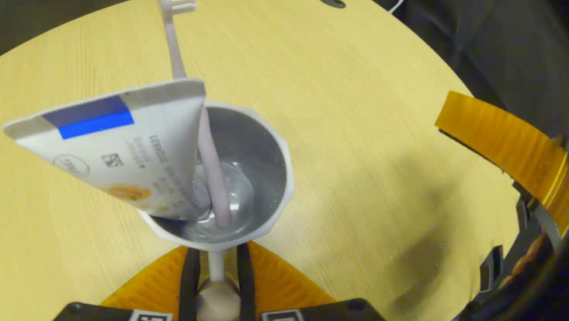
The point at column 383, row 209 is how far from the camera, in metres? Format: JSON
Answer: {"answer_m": 0.290}
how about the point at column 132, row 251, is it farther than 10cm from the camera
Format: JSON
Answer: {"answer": true}
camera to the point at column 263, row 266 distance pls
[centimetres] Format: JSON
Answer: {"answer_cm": 11.0}
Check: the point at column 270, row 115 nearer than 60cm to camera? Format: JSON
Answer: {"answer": true}
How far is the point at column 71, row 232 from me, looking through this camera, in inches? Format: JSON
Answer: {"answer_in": 7.2}
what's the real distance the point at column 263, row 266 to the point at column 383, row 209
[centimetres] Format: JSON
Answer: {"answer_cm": 22.6}
